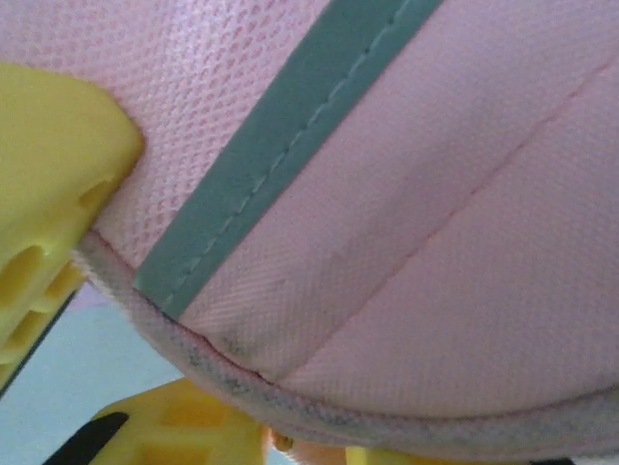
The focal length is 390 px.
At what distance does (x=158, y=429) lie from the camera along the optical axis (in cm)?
6.1

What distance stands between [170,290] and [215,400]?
2.2 centimetres

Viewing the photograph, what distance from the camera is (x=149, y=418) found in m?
0.063

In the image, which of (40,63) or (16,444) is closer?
(40,63)

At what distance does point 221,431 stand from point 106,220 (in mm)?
39

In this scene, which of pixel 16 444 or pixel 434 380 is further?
pixel 16 444

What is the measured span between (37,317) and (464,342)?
2.90 inches

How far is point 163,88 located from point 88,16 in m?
0.017

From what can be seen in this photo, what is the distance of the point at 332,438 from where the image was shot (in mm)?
60

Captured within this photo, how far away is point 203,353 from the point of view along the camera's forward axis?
6.3 centimetres

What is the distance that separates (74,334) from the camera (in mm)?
215

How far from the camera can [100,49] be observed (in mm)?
61

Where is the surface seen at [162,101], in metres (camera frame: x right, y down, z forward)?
(-0.023, -0.020, 0.060)

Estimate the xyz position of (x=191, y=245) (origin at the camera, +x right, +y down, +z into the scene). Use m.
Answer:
(-0.018, 0.002, 0.060)

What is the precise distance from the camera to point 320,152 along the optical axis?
0.180 ft

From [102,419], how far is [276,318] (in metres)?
0.033

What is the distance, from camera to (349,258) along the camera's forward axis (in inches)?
2.26

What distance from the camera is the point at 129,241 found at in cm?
6.5

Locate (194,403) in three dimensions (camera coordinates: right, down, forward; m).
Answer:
(-0.021, 0.031, 0.071)

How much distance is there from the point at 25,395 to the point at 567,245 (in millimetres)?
283
